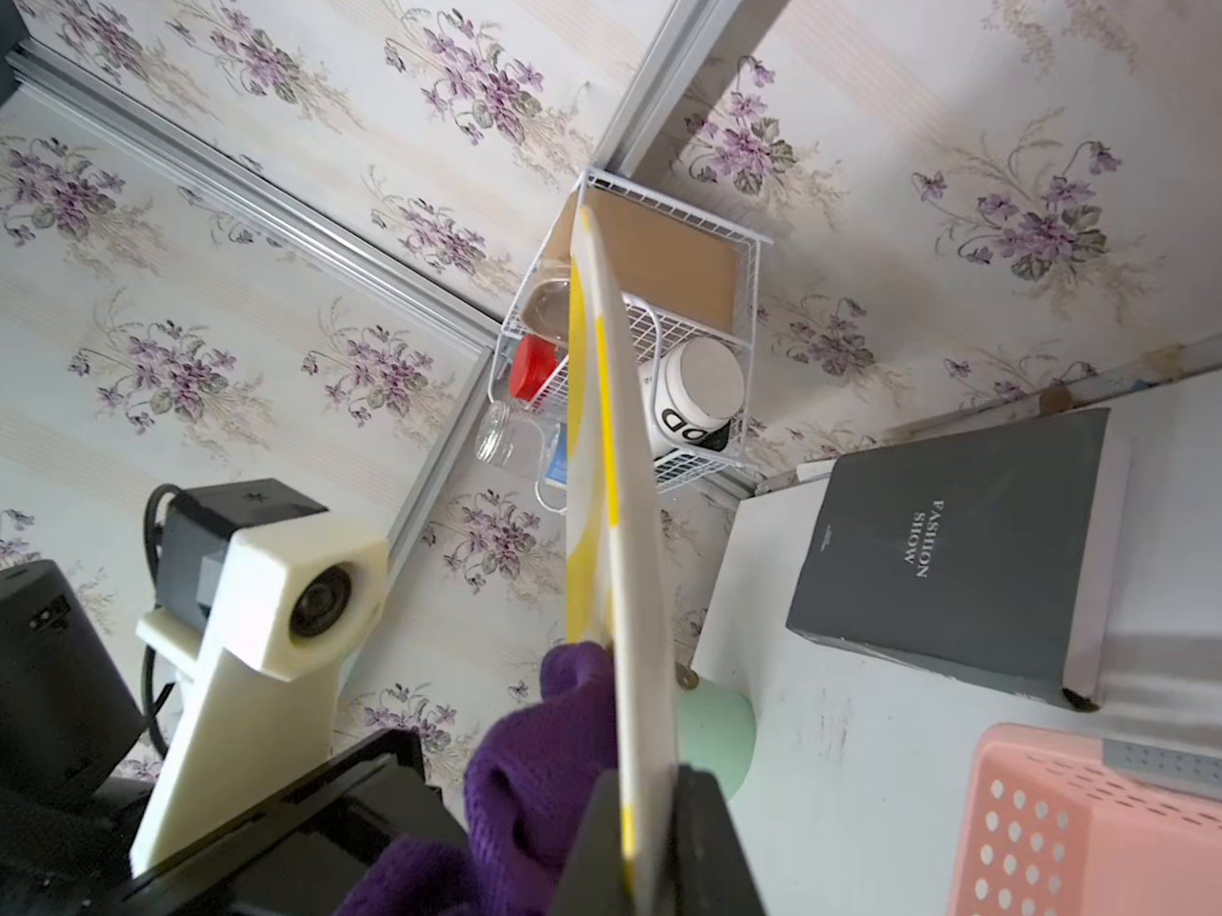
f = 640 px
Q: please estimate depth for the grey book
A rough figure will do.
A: roughly 46 cm
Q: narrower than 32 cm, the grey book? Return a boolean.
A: true
